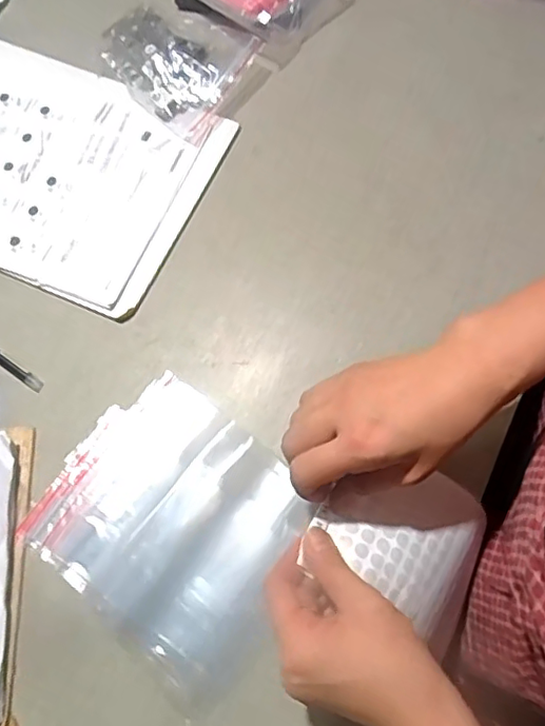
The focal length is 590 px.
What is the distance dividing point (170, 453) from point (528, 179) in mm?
415

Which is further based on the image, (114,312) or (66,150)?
(66,150)

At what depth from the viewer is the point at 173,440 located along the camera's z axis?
1.570ft

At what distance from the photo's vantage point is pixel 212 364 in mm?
499

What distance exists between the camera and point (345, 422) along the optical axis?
350mm

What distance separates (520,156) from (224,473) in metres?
0.408

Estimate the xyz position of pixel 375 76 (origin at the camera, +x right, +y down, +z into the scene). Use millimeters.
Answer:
(107, -295, 615)

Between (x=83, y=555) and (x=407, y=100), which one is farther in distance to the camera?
(x=407, y=100)

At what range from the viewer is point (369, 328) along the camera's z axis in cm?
50.4

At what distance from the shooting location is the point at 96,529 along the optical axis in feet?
1.488

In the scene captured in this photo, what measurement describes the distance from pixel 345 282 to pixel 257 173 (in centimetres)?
14.3

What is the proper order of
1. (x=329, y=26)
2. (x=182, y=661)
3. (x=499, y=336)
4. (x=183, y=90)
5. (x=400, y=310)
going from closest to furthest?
(x=499, y=336) < (x=182, y=661) < (x=400, y=310) < (x=183, y=90) < (x=329, y=26)

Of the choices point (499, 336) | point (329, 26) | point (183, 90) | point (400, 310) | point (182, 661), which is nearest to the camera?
point (499, 336)

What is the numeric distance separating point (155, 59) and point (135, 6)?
0.121 metres

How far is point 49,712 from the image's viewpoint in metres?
0.413

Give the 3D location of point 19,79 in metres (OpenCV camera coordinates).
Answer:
(-0.257, -0.289, 0.621)

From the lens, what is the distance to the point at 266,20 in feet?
1.922

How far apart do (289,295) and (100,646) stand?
0.312m

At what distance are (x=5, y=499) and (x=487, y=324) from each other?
1.235ft

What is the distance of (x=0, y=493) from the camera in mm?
466

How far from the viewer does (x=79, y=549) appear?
0.450m

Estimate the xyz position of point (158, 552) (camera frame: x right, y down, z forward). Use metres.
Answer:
(-0.084, 0.141, 0.441)

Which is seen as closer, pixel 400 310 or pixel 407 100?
pixel 400 310
